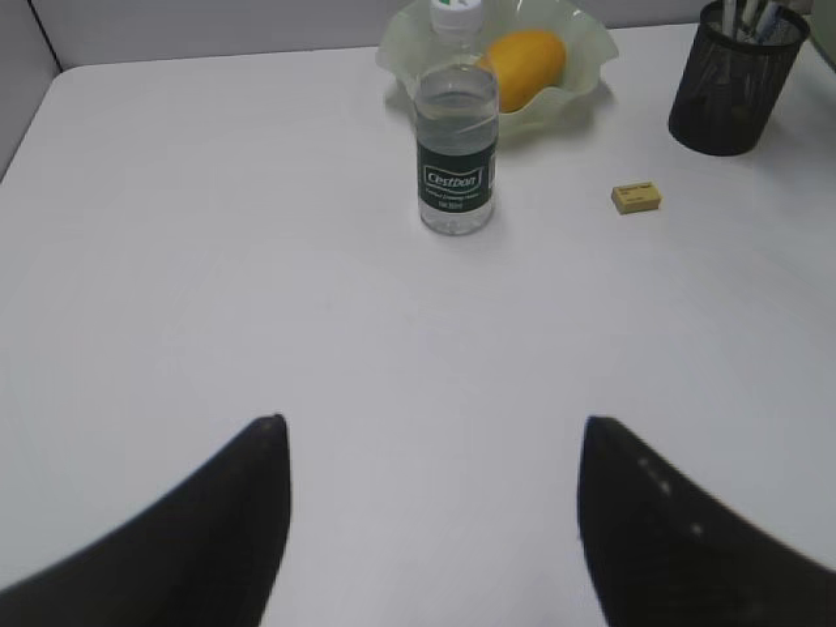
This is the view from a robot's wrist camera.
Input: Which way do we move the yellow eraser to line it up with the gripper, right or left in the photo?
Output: left
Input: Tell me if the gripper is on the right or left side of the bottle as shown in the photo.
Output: left
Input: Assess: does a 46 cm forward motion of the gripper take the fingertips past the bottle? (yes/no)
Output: yes
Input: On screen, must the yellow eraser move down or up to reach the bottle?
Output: up
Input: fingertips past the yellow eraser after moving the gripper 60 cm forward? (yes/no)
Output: yes
